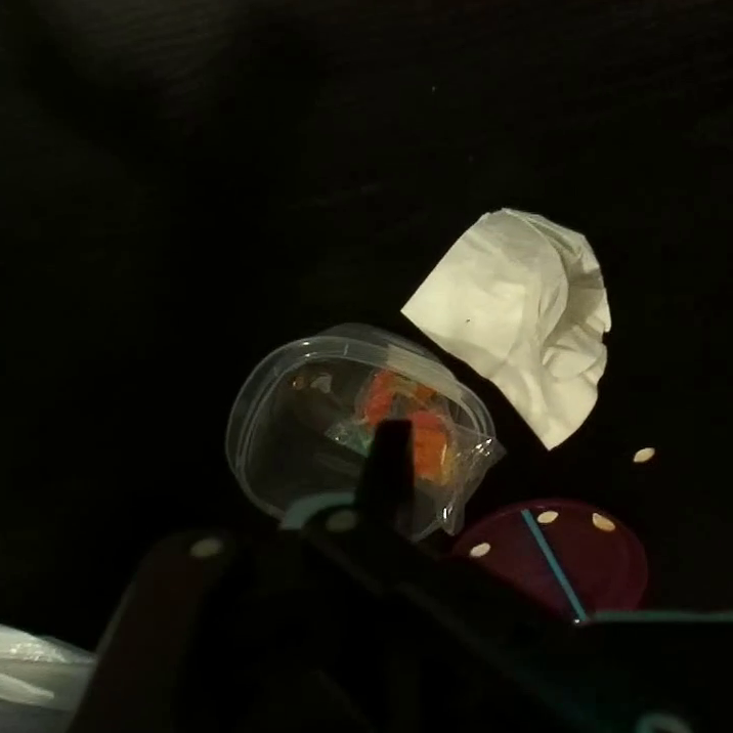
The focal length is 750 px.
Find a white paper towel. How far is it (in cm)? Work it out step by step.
Pixel: (508, 304)
Edge pixels: (456, 241), (601, 375)
Size in pixels = sqrt((601 - 456)^2 + (375 - 241)^2) = 197 px
Real size: about 14.1 cm
Depth = focal length * real size / size in pixels = 750 * 14.1 / 197 = 53.7 cm
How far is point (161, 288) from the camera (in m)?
0.53
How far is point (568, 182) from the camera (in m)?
0.50
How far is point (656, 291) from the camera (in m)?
0.55
